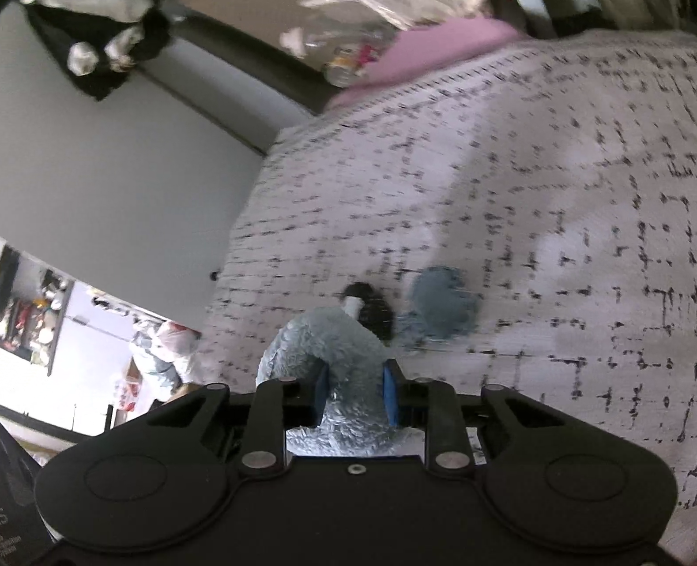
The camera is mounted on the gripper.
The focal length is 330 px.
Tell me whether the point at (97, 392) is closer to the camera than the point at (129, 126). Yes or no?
no
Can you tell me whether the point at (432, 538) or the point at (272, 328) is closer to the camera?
the point at (432, 538)
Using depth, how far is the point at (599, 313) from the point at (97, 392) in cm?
approximately 289.8 cm
